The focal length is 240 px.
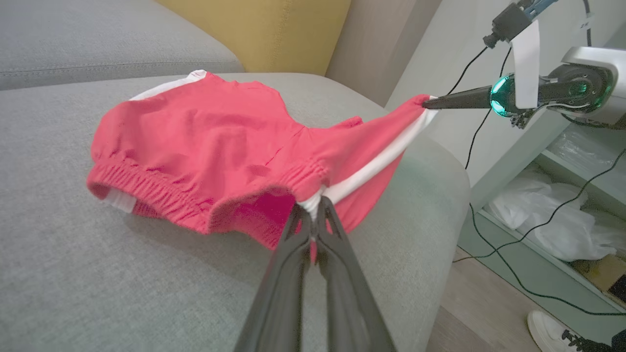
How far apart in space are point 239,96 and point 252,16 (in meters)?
0.431

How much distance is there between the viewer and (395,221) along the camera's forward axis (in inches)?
11.45

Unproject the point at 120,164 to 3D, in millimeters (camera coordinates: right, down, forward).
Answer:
(-133, -15, 161)

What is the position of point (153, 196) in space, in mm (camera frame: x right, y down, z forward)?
(-105, 7, 155)

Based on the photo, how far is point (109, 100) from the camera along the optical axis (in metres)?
0.258

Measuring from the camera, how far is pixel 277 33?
0.628m

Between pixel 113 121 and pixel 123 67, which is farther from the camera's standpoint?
pixel 123 67

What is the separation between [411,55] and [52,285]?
1.136 metres

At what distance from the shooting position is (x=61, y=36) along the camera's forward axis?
0.385m

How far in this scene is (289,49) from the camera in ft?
2.202

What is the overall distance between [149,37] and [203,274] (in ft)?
1.881

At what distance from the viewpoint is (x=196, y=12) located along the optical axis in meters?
0.733

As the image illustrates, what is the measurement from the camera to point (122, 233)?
0.525 feet

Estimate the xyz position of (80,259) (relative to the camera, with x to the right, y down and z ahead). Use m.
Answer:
(-0.143, 0.045, 0.141)

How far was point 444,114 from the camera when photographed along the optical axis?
3.173ft

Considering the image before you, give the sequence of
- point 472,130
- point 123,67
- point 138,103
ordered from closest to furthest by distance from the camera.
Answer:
point 138,103 < point 123,67 < point 472,130

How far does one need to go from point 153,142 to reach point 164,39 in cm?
45.8

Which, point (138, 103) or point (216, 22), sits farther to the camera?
point (216, 22)

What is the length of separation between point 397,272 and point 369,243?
41 millimetres

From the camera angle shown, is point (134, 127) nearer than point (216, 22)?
Yes

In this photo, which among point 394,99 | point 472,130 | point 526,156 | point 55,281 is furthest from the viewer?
point 394,99

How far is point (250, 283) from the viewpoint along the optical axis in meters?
0.171

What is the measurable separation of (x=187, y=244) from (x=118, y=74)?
44.8cm
